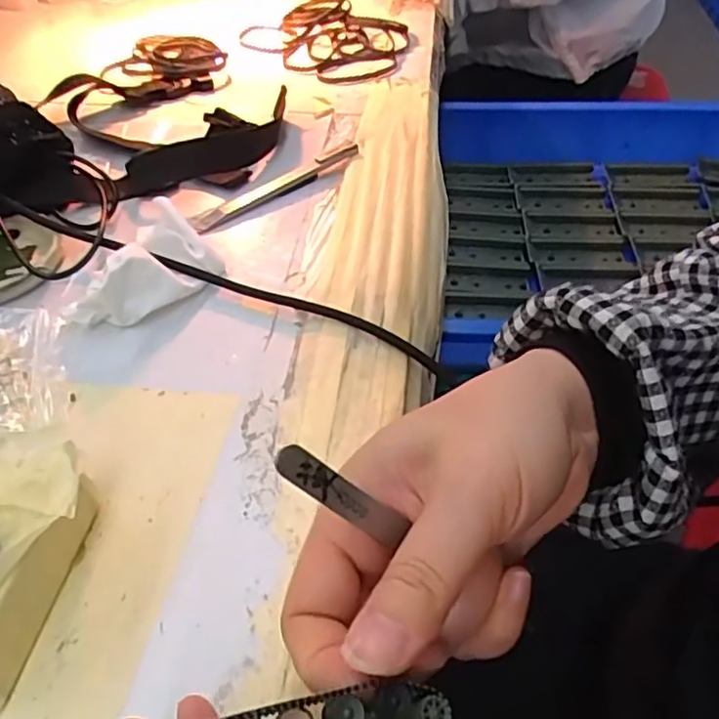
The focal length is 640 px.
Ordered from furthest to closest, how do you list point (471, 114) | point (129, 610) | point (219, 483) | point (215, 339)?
point (471, 114), point (215, 339), point (219, 483), point (129, 610)

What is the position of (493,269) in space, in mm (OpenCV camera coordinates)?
(132, -89, 625)

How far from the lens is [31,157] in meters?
0.39

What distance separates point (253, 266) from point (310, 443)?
0.14 metres

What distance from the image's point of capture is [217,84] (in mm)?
542

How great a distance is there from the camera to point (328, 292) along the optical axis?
1.131 feet

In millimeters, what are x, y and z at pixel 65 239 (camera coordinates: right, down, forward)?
(-172, -70, 373)

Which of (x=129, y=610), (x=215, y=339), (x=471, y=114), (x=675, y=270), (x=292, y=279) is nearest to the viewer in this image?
(x=129, y=610)

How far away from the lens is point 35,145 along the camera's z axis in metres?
0.39

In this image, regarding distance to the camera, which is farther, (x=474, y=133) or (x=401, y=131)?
(x=474, y=133)

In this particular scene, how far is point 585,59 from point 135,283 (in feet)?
3.07

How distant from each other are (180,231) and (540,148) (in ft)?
1.69

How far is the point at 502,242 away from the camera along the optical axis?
65.0 centimetres

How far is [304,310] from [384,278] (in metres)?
0.05

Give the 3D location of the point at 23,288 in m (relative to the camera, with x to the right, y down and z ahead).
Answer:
(-0.183, -0.039, 0.347)

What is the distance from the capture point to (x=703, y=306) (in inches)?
11.31

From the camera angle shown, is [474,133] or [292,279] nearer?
[292,279]

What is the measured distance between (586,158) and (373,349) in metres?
0.54

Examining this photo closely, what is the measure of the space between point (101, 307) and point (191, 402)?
0.250 ft

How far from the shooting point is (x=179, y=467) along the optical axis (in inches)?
10.81

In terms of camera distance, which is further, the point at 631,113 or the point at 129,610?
the point at 631,113

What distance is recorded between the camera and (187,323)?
0.34 metres

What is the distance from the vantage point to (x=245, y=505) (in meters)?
0.26
